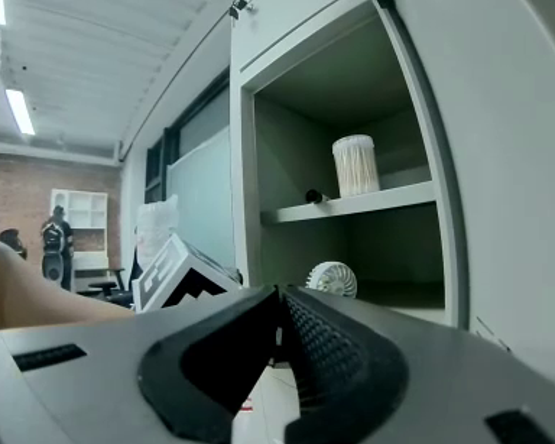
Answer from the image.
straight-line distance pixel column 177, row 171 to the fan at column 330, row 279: 101.4 in
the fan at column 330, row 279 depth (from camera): 10.2 in
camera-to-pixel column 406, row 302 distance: 16.6 in
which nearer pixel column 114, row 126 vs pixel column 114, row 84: Pixel column 114, row 84
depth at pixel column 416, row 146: 18.8 in
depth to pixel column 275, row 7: 9.8 in
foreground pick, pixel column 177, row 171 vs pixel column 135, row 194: Pixel column 177, row 171
